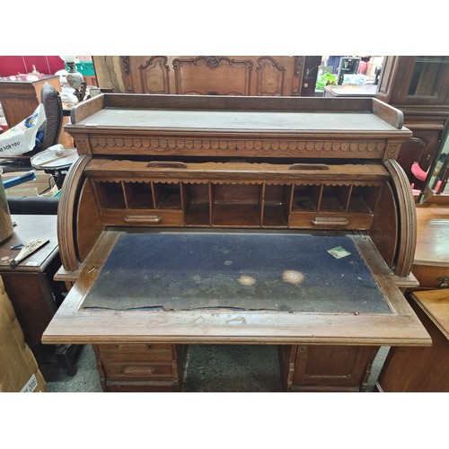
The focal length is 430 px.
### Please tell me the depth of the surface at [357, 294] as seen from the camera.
150 centimetres

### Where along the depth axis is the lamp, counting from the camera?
293 centimetres

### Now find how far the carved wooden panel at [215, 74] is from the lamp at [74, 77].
99 centimetres

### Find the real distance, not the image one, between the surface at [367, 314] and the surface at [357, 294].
9 centimetres

